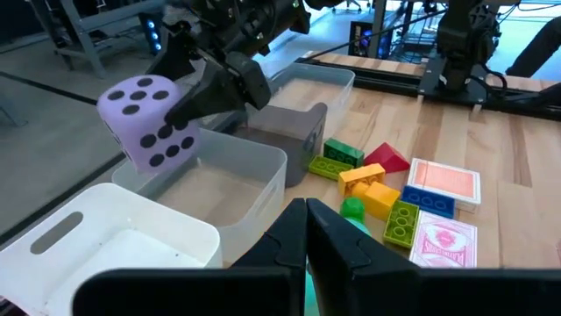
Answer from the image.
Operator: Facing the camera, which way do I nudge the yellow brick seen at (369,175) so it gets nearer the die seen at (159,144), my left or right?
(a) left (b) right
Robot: b
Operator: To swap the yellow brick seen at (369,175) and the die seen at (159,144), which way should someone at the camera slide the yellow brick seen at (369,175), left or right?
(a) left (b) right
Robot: a
